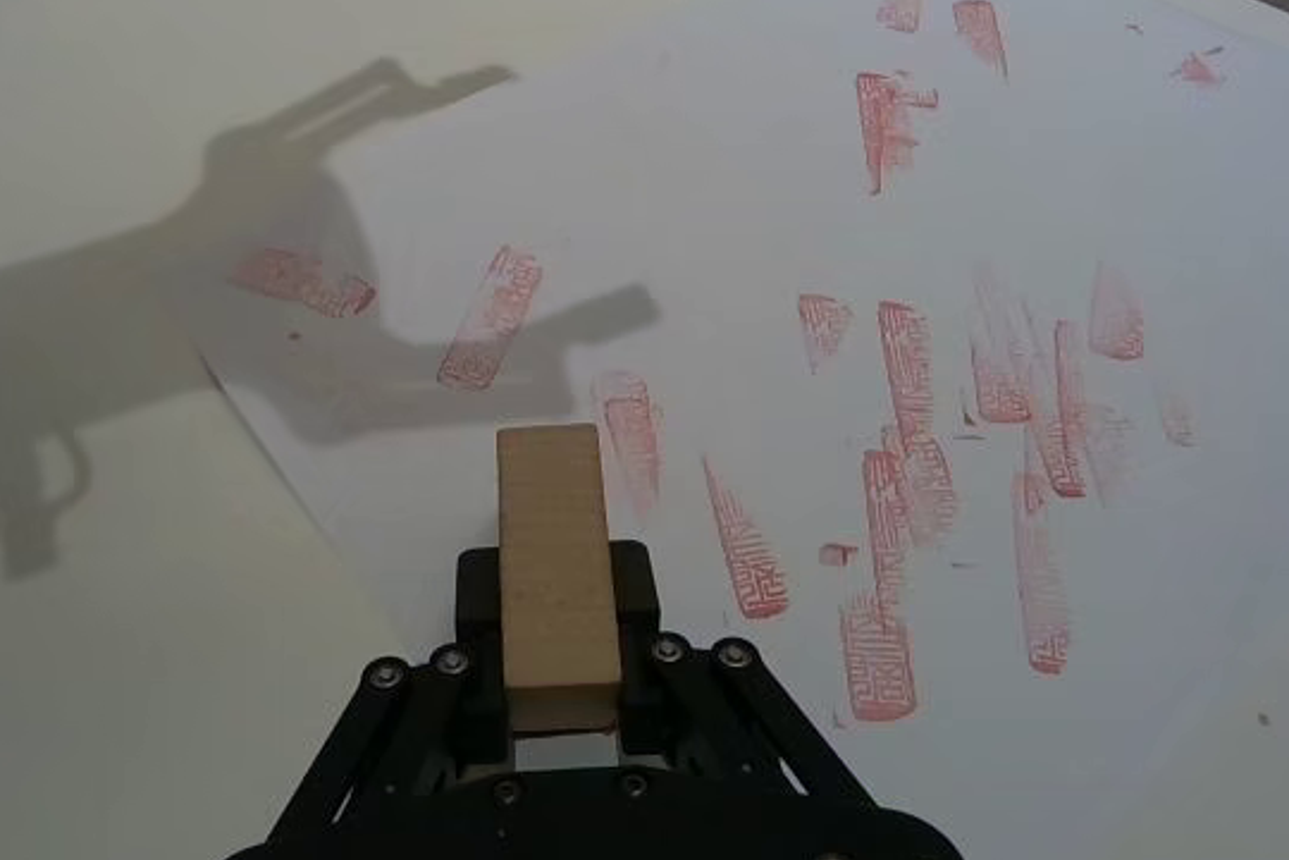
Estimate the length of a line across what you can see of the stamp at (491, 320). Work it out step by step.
Physical span ≈ 3.6 cm
Endpoints: (460, 387), (524, 254)
Span in the image = √((524 - 460)² + (387 - 254)²) = 148 px
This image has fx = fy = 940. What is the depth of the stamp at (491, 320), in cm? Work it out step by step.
Distance = focal length × physical span / span in the image = 940 × 3.6 / 148 = 22.9 cm
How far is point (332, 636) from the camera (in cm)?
19.3
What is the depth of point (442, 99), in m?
0.245
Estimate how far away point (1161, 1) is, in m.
0.247
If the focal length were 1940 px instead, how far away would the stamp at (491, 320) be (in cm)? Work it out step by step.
Distance = focal length × physical span / span in the image = 1940 × 3.6 / 148 = 47.2 cm
